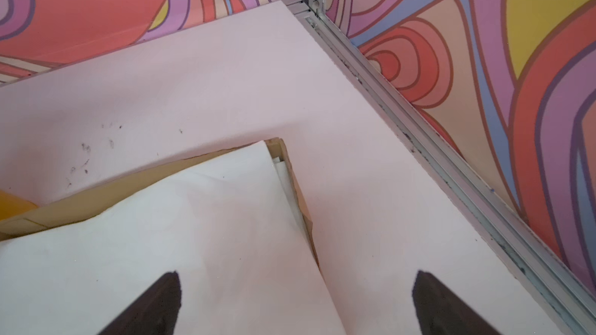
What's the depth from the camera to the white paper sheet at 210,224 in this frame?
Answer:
18.3 centimetres
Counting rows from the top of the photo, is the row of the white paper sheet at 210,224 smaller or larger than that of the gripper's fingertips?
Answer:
smaller
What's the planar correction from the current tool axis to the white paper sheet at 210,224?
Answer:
left by 6.2 centimetres and down by 4.3 centimetres
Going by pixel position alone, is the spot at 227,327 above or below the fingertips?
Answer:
below
